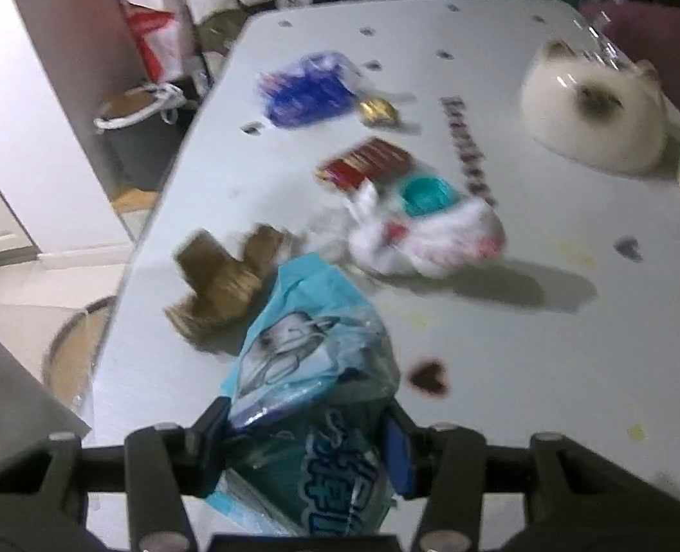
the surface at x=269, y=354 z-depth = 0.130 m
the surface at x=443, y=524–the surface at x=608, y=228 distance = 0.427 m
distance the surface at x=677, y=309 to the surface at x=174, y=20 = 1.312 m
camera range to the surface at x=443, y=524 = 0.061 m
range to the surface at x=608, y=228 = 0.404 m
